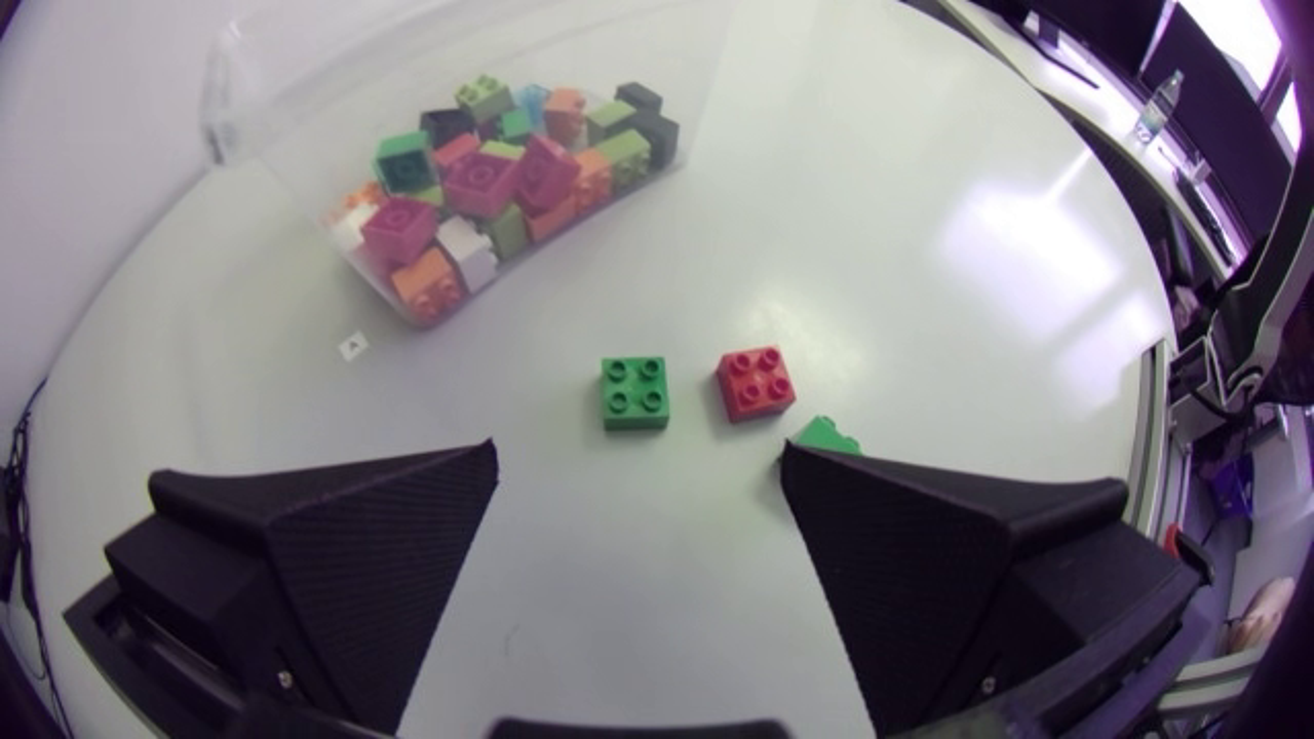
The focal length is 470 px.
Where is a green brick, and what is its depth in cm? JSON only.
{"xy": [637, 403], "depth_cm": 21.9}
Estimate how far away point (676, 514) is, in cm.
21.3
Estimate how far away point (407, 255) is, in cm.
20.3
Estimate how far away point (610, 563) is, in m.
0.200
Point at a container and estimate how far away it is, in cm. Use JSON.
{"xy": [559, 85], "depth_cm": 18.6}
